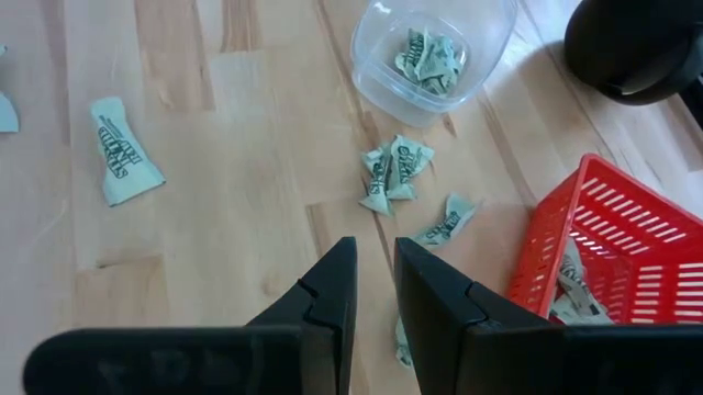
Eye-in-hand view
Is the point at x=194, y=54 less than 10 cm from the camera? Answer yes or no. no
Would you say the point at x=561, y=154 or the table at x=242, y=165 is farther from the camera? The point at x=561, y=154 lies farther out.
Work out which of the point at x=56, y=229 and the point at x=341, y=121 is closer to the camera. Should be the point at x=56, y=229.
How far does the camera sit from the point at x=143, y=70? Looks like 24 cm.
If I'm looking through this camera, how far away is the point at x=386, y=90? About 26 cm.
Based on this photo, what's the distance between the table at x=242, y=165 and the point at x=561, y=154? Roughly 26 cm in a straight line.
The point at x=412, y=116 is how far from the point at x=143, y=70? The distance is about 19 cm.
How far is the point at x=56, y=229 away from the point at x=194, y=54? Roughly 14 cm in a straight line.
